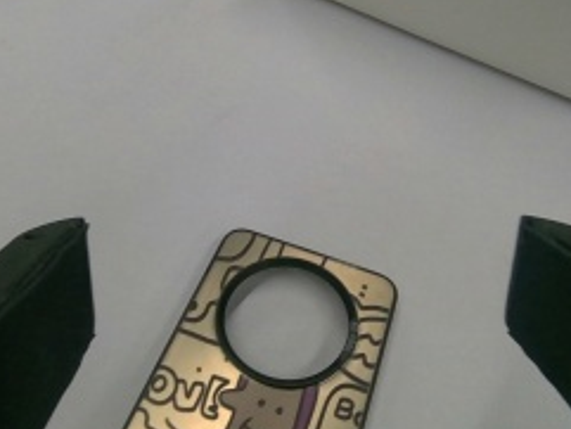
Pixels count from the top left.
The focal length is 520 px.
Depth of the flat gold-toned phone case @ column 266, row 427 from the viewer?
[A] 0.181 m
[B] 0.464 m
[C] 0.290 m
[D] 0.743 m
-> A
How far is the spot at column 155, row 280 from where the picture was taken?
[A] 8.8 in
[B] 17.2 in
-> A
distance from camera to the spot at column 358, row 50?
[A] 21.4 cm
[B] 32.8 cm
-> B
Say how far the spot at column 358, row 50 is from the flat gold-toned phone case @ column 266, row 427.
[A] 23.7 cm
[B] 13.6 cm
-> A
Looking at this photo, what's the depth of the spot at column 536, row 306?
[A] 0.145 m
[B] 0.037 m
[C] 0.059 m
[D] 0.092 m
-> D
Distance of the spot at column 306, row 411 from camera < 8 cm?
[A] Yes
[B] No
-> B
